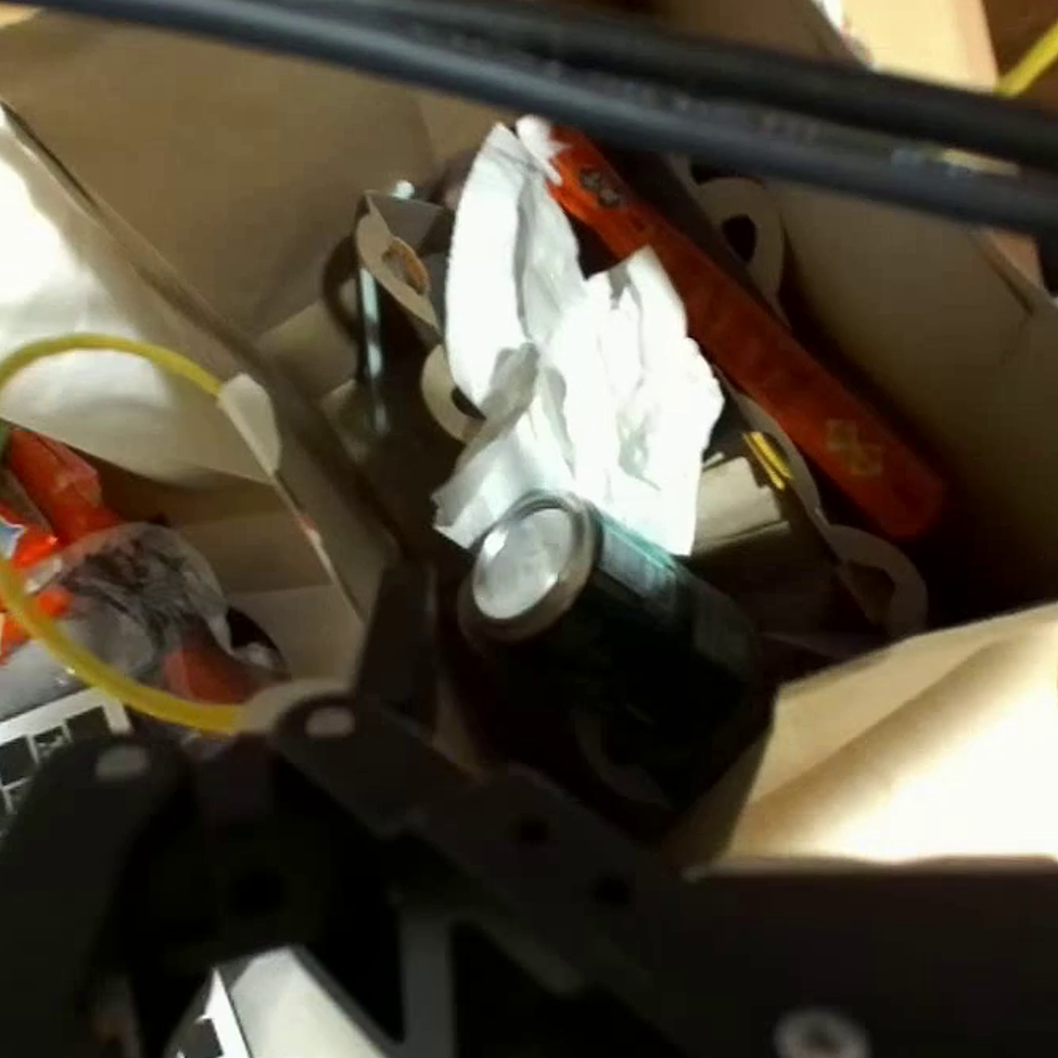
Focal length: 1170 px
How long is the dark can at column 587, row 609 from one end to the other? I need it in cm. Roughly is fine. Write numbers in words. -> eleven centimetres
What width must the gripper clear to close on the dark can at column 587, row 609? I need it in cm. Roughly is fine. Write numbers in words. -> six centimetres
